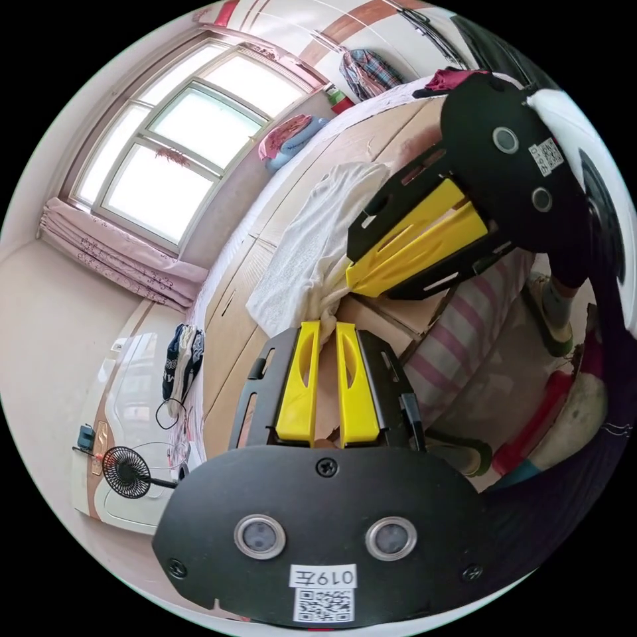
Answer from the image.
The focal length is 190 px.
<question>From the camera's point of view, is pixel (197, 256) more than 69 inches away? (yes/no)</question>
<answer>Yes</answer>
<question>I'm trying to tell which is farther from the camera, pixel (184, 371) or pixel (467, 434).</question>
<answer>Pixel (184, 371)</answer>
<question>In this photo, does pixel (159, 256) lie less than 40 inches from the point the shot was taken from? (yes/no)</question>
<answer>No</answer>
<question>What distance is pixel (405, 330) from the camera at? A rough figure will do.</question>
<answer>9 inches</answer>
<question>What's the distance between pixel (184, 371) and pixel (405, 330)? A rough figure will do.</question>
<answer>51 inches</answer>
